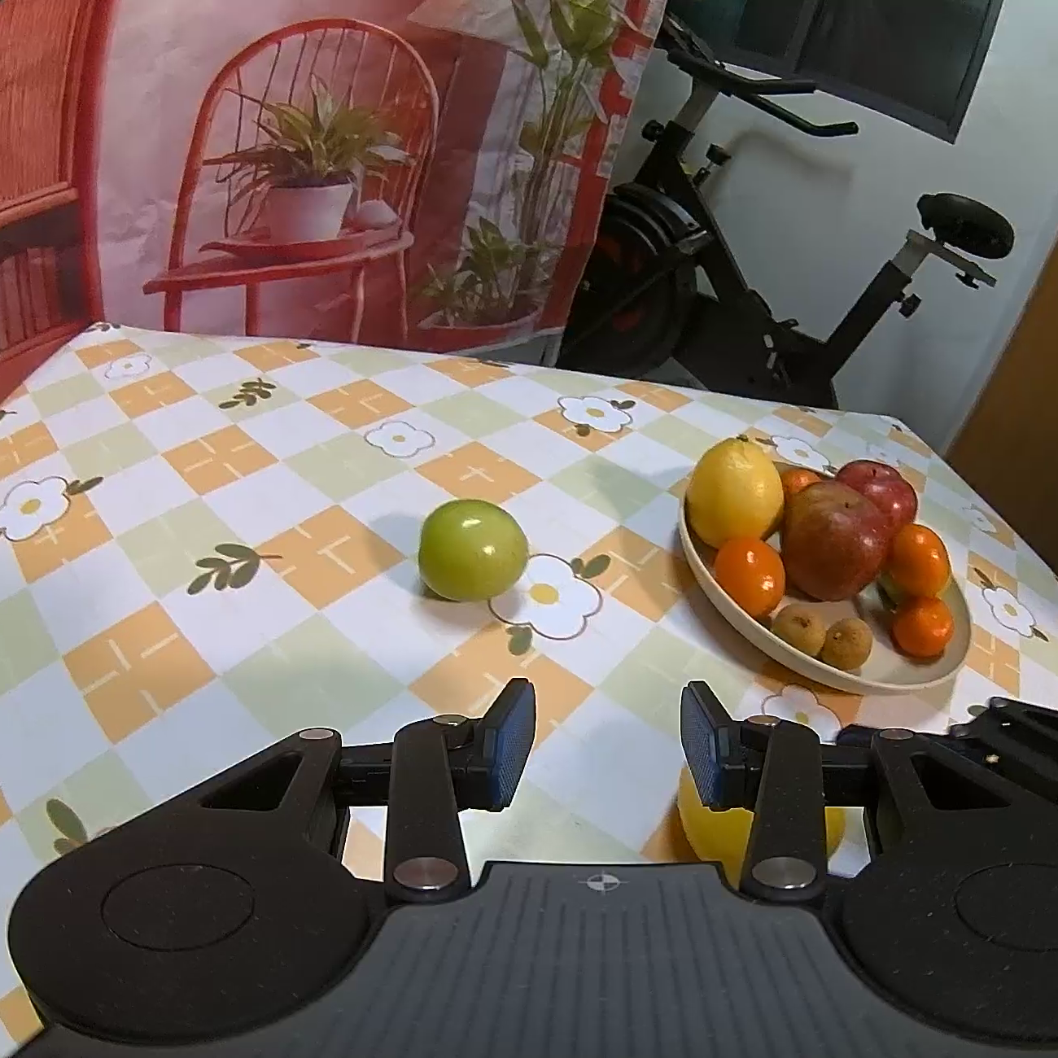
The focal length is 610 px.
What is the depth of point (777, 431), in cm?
51.4
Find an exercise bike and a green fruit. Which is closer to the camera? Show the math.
Exercise bike: pixel (637, 303), depth ≈ 132.9 cm
Green fruit: pixel (469, 545), depth ≈ 24.6 cm
Comparison: 24.6 < 132.9
Closer: green fruit
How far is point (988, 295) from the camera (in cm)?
111.5
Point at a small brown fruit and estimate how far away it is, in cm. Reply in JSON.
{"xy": [800, 626], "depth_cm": 27.9}
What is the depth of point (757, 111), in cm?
121.6
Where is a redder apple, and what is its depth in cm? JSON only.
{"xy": [872, 479], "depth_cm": 34.8}
